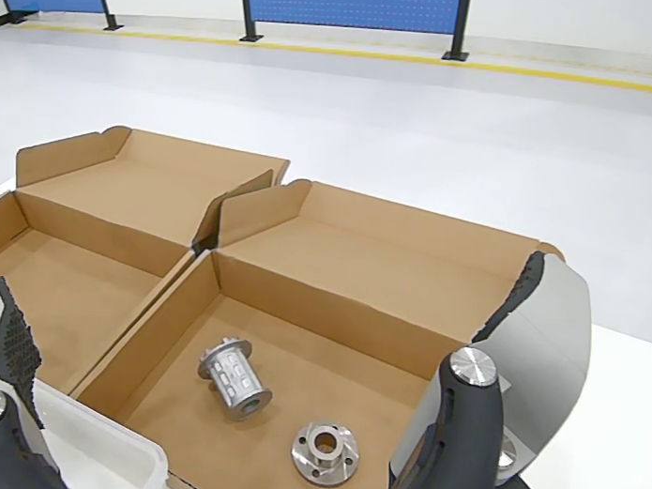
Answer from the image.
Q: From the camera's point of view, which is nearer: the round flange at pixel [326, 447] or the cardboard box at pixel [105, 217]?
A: the round flange
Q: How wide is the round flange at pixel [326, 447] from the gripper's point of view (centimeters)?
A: 5.7cm
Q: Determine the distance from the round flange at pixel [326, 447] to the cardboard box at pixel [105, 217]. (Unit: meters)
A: 0.376m
